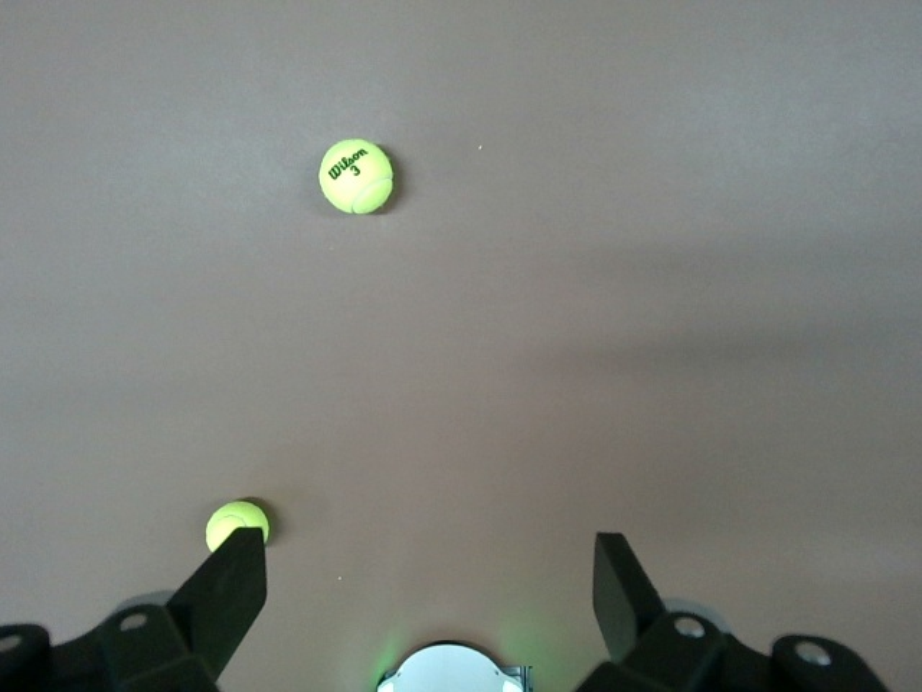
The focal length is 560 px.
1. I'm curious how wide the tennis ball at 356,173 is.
Around 0.066 metres.
